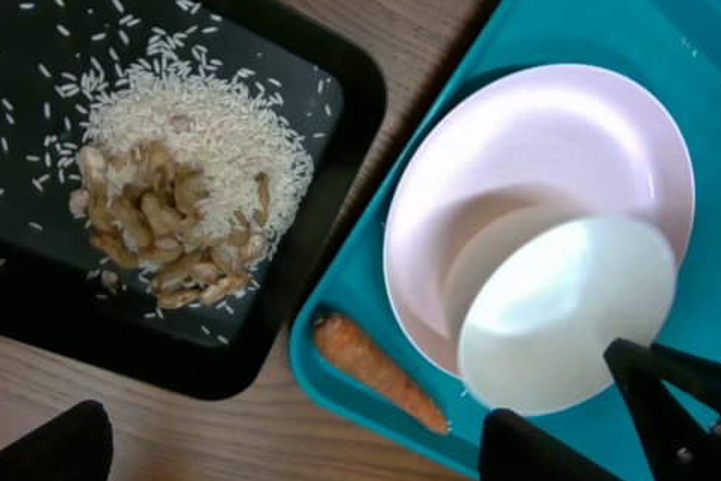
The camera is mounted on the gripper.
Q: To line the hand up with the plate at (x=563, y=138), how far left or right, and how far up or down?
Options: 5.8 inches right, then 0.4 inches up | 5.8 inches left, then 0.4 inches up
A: 5.8 inches right, then 0.4 inches up
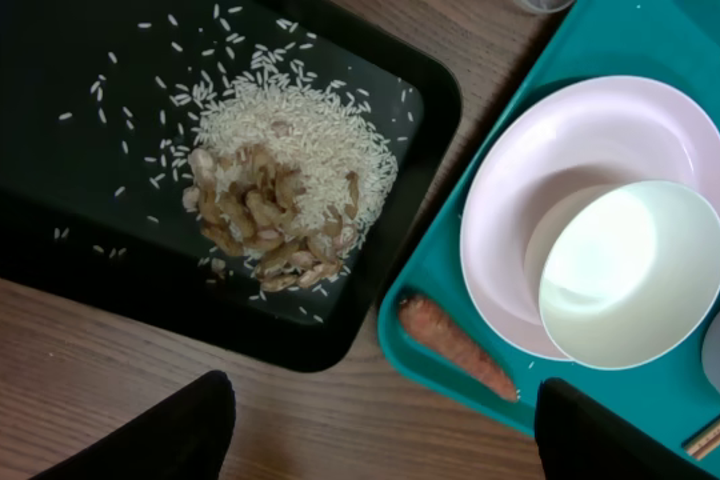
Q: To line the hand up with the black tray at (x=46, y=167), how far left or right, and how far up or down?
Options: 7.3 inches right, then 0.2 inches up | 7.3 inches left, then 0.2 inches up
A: 7.3 inches left, then 0.2 inches up
